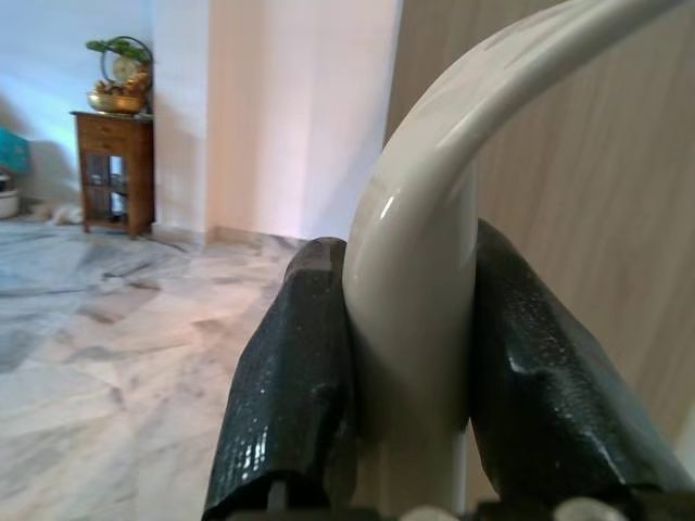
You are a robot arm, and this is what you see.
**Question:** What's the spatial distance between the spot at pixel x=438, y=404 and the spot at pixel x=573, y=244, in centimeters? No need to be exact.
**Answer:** 60 cm.

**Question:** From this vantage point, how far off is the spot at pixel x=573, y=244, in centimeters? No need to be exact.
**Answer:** 59 cm.

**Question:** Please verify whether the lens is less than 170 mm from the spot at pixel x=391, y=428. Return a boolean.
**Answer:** True

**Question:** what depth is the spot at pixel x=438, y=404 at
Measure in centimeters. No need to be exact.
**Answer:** 7 cm.

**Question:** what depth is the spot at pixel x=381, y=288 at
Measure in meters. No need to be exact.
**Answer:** 0.06 m.

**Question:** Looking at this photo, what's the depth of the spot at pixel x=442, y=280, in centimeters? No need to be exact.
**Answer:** 6 cm.

